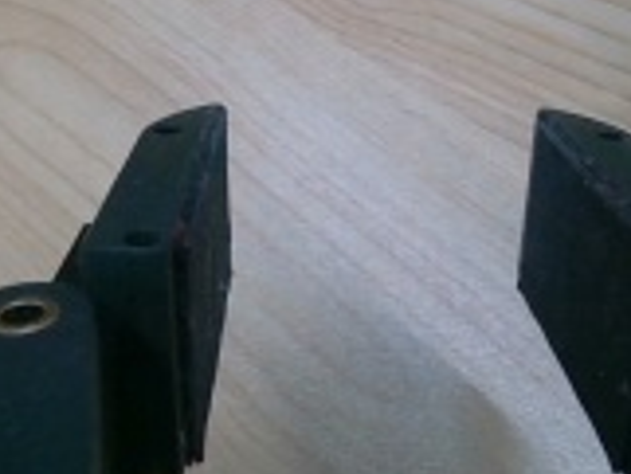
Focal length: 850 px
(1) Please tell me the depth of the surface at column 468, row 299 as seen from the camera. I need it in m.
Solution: 0.131 metres from the camera.
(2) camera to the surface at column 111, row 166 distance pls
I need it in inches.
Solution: 5.8 inches or so.
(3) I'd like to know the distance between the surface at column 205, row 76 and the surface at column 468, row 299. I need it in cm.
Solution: Straight line: 6.5 centimetres.
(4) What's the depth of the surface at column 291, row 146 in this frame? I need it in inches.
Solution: The camera is 5.8 inches from the surface at column 291, row 146.
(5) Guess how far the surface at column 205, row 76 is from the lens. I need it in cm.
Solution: That's 15.8 centimetres.
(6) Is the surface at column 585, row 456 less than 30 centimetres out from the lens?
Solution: Yes.
